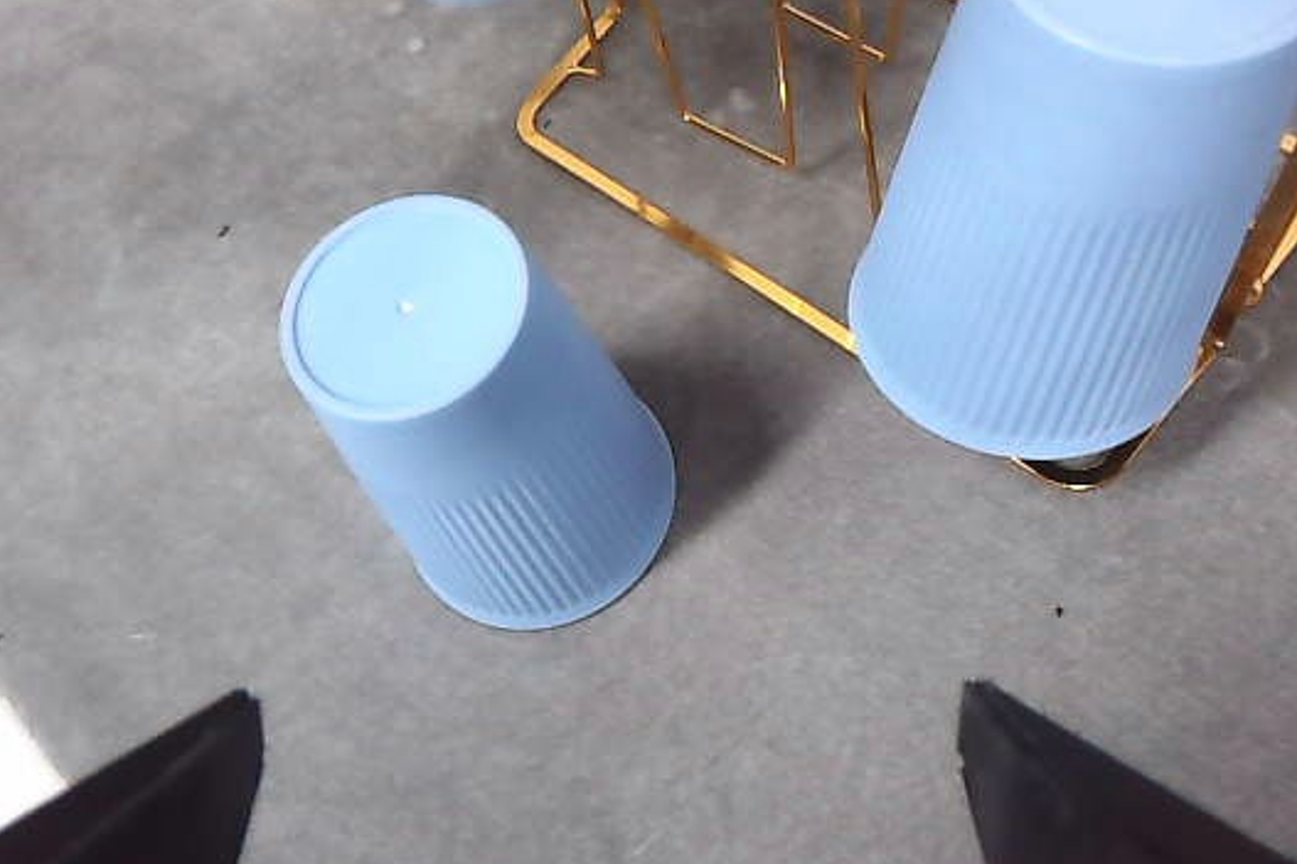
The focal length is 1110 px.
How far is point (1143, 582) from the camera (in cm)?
28.1
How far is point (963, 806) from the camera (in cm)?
26.8
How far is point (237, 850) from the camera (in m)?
0.115
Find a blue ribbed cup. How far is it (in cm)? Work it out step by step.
Location: (1091, 153)
Endpoints: (930, 84), (1252, 211)
Size in pixels = sqrt((1252 - 930)^2 + (211 - 84)^2) = 346 px
Actual size ≈ 6.3 cm
Depth = focal length * actual size / size in pixels = 1110 * 6.3 / 346 = 20.2 cm
